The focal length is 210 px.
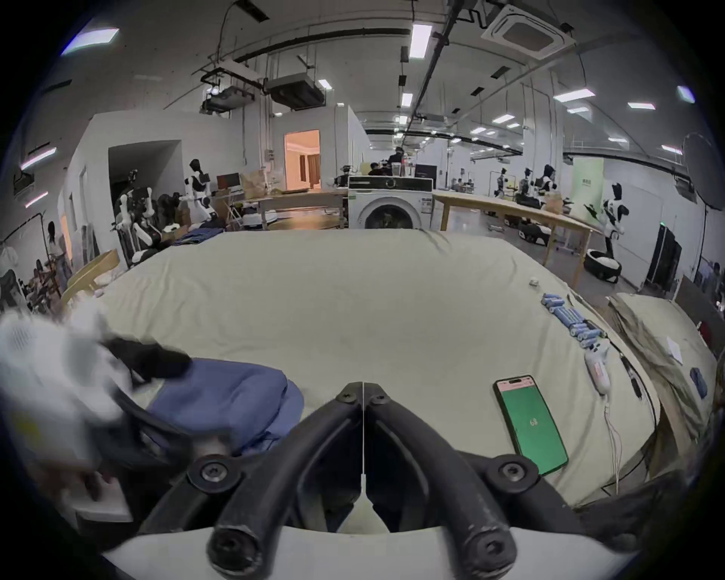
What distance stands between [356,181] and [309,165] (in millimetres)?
5738

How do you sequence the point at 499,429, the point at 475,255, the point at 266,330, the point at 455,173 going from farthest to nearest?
1. the point at 455,173
2. the point at 475,255
3. the point at 266,330
4. the point at 499,429

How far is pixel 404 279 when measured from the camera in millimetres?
561

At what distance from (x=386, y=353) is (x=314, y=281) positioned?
300mm

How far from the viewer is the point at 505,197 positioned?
4.898 meters

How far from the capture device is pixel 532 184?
11.181 ft

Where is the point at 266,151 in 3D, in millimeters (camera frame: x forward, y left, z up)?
(4988, 2781, 4004)

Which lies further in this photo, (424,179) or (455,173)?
(455,173)

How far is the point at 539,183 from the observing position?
271.1 centimetres

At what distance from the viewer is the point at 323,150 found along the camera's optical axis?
5322 millimetres

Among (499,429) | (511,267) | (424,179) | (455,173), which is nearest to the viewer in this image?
(499,429)

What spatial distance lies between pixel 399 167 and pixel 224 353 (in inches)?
73.25

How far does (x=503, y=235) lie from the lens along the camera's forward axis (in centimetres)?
356.2

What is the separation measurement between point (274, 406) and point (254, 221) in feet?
13.664

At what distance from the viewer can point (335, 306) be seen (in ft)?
1.479

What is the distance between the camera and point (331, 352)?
0.336m

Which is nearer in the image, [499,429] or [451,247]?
[499,429]

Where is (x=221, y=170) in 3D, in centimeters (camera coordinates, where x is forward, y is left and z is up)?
(425.3, 369.7, 313.2)

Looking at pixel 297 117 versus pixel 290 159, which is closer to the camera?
pixel 297 117

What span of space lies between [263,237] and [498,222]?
5.532 m

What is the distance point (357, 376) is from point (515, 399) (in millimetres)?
237

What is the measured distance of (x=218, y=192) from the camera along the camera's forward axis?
13.330 ft

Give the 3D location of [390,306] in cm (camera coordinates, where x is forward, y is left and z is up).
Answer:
(45.1, -5.9, -3.5)
